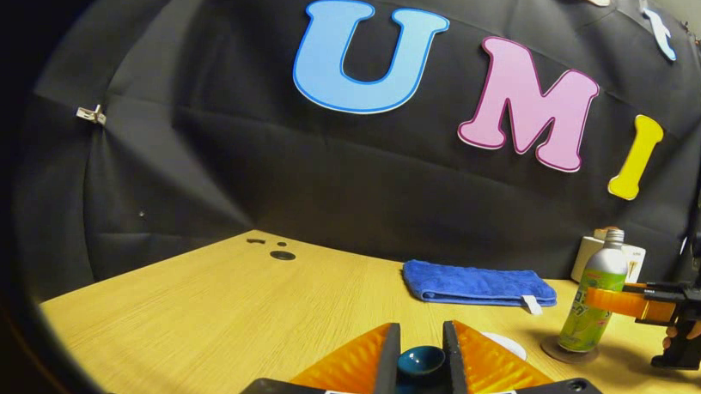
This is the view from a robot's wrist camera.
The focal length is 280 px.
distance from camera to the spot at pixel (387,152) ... 62 centimetres
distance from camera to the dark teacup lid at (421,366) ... 10 centimetres
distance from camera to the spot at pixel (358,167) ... 64 centimetres
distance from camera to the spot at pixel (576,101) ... 52 centimetres
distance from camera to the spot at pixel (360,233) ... 68 centimetres
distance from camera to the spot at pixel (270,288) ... 40 centimetres
